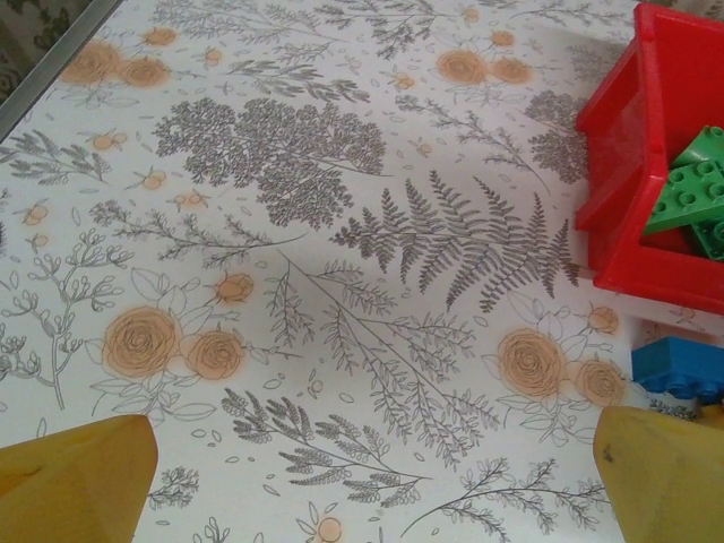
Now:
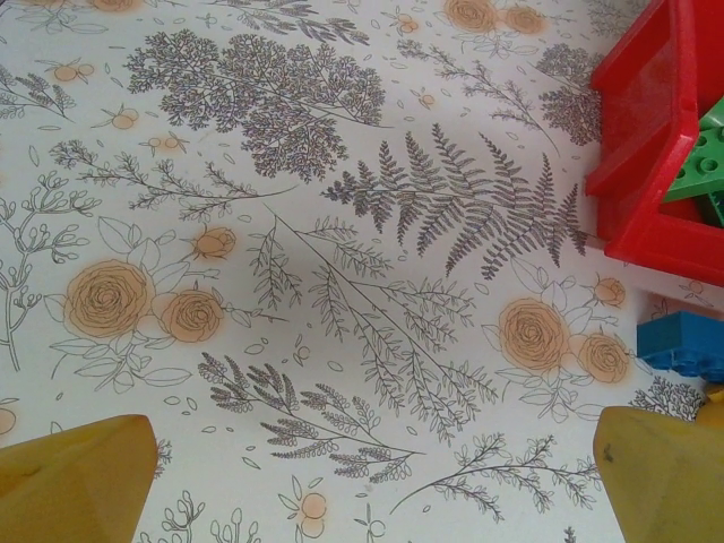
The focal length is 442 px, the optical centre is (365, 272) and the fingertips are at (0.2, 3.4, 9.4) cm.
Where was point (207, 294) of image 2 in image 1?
[229, 335]
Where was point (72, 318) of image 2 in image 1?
[110, 360]
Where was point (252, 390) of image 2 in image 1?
[271, 422]
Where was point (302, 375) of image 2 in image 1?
[316, 406]
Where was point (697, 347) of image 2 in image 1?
[686, 371]
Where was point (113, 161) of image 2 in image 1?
[144, 217]
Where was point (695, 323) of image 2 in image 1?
[683, 348]
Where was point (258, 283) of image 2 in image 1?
[274, 323]
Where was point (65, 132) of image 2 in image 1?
[102, 194]
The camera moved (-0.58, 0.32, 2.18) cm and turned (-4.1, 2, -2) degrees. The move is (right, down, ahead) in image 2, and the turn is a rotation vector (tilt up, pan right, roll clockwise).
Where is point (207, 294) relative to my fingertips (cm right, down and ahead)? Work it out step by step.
In image 1: (229, 335)
Lens distortion: small
Without the rotation = (229, 335) rotated by (4.1, -2, 2) degrees = (211, 298)
Disparity in x = 211 - 207 = 4 px, too small to triangulate
Depth: about 21.9 cm
Right of the camera = (x - centre x) * depth / focal length = (207 - 365) * 21.9 / 442 = -7.8 cm
Down from the camera = (y - centre y) * depth / focal length = (294 - 272) * 21.9 / 442 = 1.1 cm
From the fingertips = (right, down, depth) - fingertips = (-7.8, 1.1, 21.9) - (0.2, 3.4, 9.4) = (-8.0, -2.3, 12.5) cm
Between the fingers? no
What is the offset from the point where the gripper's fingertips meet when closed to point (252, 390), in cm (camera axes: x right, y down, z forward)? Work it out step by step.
In image 1: (271, 422)
Lens distortion: small
Without the rotation = (271, 422) rotated by (4.1, -2, 2) degrees = (252, 385)
Disparity in y = 385 - 390 = -5 px, too small to triangulate
Depth: about 20.6 cm
Right of the camera = (x - centre x) * depth / focal length = (252 - 365) * 20.6 / 442 = -5.3 cm
Down from the camera = (y - centre y) * depth / focal length = (390 - 272) * 20.6 / 442 = 5.5 cm
From the fingertips = (right, down, depth) - fingertips = (-5.3, 5.5, 20.6) - (0.2, 3.4, 9.4) = (-5.5, 2.1, 11.2) cm
Between the fingers? no
